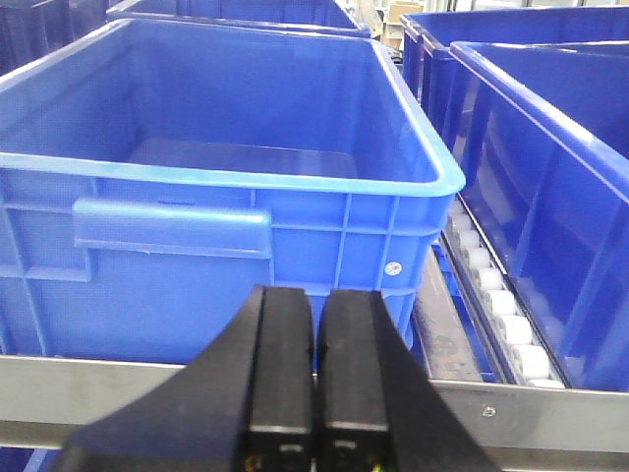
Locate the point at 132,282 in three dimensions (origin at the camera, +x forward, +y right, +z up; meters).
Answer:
(0.305, -0.107, -0.042)

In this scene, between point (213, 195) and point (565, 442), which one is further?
point (565, 442)

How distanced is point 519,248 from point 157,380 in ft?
1.081

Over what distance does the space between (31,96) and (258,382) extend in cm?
37.9

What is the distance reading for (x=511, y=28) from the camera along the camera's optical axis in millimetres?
840

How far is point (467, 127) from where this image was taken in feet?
1.908

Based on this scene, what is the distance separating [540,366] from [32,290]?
0.380 metres

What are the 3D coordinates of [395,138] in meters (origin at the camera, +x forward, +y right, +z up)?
(0.427, 0.081, 0.068)

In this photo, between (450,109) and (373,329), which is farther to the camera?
(450,109)

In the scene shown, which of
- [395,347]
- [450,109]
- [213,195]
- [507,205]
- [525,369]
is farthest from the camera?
[450,109]

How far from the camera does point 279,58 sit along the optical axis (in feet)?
2.054

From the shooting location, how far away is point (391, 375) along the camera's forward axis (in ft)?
0.293

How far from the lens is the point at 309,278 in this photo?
0.314 metres

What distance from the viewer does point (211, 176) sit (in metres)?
0.263

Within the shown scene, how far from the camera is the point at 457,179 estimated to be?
0.925ft

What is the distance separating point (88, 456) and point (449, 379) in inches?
12.67

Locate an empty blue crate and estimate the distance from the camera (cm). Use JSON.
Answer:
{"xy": [227, 198], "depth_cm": 26.9}

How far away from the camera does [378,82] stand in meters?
0.536
